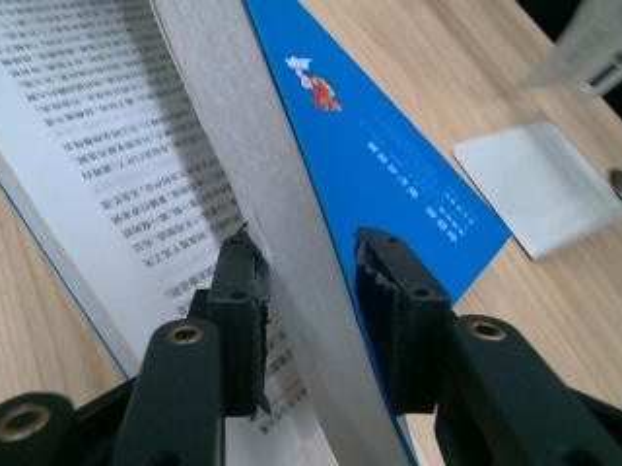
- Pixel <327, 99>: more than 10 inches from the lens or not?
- no
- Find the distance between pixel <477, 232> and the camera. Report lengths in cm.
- That's 19.2 centimetres.
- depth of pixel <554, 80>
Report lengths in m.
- Close to 0.319 metres.
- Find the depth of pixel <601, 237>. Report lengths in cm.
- Maybe 29.7 centimetres.
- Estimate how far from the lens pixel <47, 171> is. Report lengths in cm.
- 14.8 centimetres from the camera.
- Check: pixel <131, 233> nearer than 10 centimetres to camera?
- no
